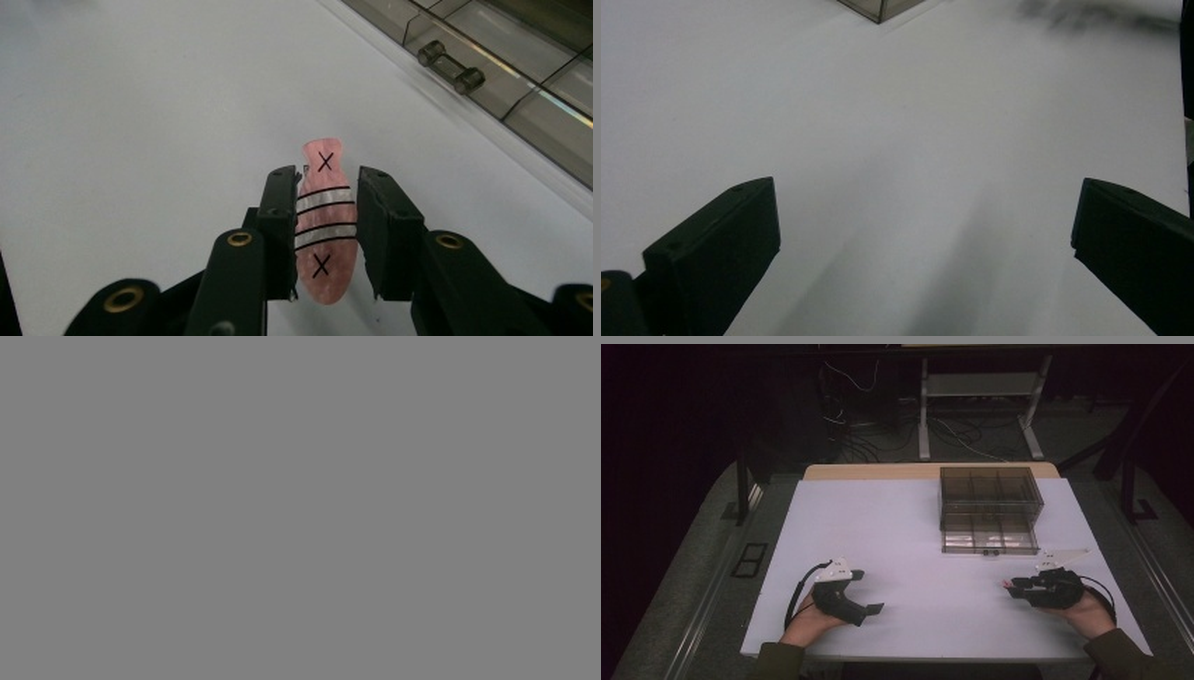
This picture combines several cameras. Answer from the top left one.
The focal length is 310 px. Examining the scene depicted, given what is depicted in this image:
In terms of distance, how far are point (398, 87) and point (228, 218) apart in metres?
0.117

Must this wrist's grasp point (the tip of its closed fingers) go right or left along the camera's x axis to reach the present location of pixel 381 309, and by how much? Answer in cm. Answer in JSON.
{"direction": "right", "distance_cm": 2.6}

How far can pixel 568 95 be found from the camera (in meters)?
0.160

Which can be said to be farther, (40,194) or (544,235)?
(40,194)

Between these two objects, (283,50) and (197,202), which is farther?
(283,50)

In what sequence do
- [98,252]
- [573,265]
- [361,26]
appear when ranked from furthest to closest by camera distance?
[361,26] → [98,252] → [573,265]

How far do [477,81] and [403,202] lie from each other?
10.9 cm

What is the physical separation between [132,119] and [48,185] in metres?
0.056

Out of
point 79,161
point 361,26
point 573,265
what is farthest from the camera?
point 361,26

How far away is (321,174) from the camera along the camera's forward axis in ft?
0.311

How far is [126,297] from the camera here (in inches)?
2.19

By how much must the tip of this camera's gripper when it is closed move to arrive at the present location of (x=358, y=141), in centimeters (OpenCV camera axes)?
(2.4, -2.0, 4.6)

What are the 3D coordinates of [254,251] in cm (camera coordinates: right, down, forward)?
(-0.9, 1.7, 6.3)

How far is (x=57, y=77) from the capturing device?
202 mm

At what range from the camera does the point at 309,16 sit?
0.673ft

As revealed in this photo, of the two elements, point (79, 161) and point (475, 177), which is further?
point (79, 161)

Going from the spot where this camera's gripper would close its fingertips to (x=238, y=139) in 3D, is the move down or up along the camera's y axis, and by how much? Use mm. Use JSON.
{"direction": "up", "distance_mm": 22}

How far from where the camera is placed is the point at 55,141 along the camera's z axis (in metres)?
0.178

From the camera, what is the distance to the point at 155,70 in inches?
7.72

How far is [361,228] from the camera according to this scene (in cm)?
8.7

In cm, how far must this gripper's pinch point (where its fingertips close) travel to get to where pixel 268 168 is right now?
5.0

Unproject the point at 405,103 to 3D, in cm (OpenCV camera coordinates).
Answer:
(6.0, -3.5, 16.6)

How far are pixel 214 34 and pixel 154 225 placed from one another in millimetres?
133

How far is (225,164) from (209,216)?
29mm

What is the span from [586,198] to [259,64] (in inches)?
7.10

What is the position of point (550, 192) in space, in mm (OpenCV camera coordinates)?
(117, 11, 139)

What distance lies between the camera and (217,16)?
21.5 cm
